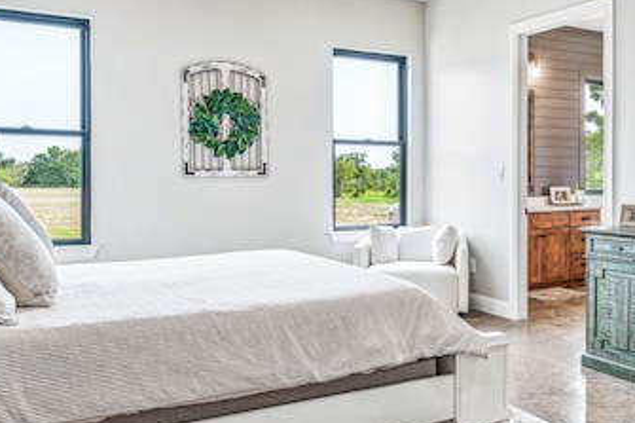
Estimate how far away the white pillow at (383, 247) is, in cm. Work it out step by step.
Opposite edges: (382, 225), (382, 264)
True span ≈ 33.2 cm
Apparent span = 264 - 225 = 39 px
Focal length ≈ 670 px
Distance = focal length × true span / apparent span = 670 × 33.2 / 39 = 570.4 cm
